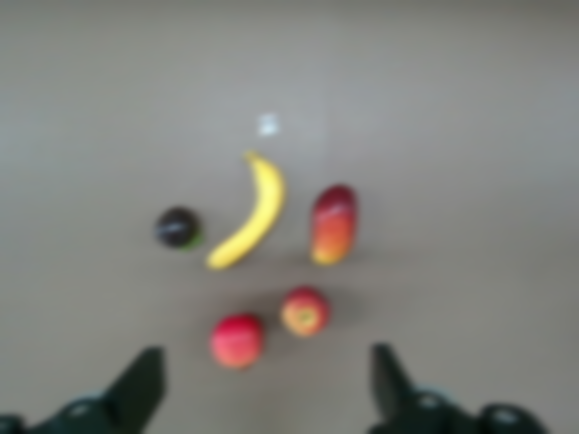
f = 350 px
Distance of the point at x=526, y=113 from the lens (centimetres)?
53.5

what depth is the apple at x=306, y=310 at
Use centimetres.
51.4

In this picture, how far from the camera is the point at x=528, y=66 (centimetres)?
52.7

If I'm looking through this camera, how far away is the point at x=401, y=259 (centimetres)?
56.4

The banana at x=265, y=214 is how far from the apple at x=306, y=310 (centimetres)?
15.3

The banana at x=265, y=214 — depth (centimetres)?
52.3

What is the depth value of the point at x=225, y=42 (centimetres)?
52.5

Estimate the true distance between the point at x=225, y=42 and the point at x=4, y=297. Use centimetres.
55.0

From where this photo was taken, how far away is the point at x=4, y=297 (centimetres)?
57.6

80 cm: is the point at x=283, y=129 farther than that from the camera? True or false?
false

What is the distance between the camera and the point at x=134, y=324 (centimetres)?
58.1

